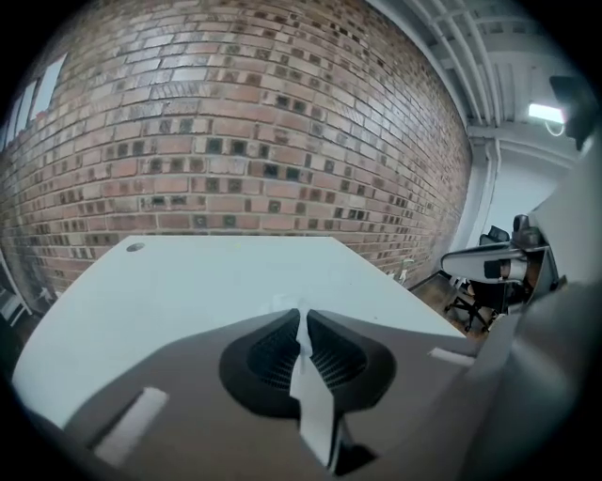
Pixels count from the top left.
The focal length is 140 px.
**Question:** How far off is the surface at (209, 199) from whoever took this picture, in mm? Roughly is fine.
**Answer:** 397

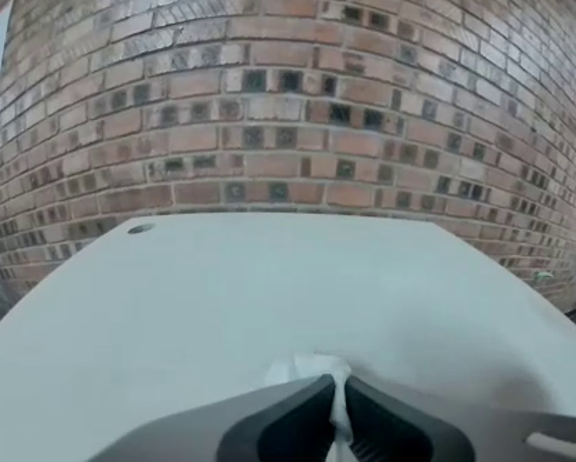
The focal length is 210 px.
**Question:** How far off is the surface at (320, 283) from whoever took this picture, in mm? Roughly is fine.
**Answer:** 227

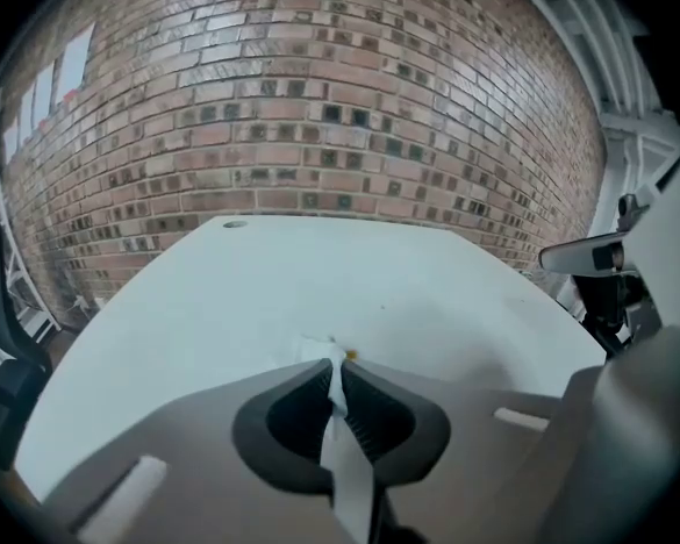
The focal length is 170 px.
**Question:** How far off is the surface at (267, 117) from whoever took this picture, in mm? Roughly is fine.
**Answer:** 338

